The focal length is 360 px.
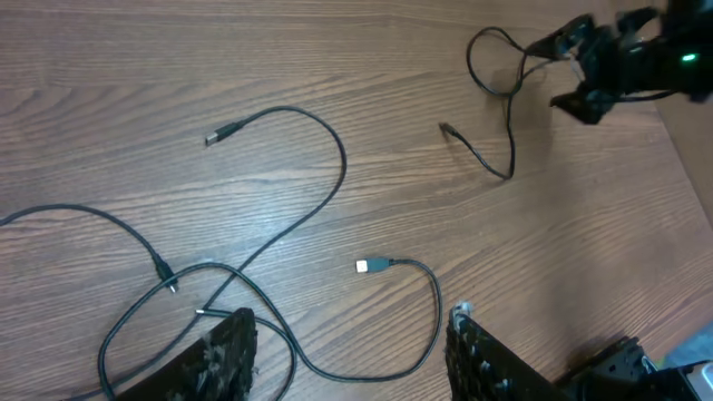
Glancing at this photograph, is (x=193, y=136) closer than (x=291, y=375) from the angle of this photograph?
No

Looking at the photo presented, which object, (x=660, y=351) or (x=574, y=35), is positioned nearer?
(x=574, y=35)

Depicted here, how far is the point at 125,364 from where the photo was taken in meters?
0.322

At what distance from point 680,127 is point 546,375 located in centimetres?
66.9

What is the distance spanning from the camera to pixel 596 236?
0.618m

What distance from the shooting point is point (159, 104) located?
39.2cm

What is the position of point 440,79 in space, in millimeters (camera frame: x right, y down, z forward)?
(131, -191, 569)

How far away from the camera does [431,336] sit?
1.467 feet

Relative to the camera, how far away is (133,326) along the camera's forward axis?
1.087 ft

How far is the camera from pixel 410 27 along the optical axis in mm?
575

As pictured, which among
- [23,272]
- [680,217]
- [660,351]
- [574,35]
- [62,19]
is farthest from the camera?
[680,217]

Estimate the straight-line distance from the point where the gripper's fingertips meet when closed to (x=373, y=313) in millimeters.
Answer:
345

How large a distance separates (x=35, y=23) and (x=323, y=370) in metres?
0.466

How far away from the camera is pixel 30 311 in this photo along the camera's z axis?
30.6 cm

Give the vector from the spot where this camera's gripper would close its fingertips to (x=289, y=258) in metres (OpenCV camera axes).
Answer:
(-0.075, 0.031, 0.309)

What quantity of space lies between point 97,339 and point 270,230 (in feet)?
0.600

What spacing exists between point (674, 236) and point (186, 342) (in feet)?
2.876

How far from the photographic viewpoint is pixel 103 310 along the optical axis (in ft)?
1.068

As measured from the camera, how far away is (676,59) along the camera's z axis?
393 mm

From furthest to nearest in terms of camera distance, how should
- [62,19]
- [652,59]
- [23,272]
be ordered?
1. [652,59]
2. [62,19]
3. [23,272]

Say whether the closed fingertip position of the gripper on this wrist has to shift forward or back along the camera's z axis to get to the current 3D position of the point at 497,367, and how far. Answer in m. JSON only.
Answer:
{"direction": "back", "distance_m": 0.030}

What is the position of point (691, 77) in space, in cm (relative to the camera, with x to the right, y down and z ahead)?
(36.3, -13.5, 39.0)

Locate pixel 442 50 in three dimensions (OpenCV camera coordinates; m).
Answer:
(0.139, -0.246, 0.589)

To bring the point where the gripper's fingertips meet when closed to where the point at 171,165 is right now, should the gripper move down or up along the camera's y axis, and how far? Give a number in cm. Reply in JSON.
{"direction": "up", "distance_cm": 7.1}

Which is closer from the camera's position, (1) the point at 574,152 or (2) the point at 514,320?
(2) the point at 514,320

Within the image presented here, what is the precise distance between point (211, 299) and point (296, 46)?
334mm
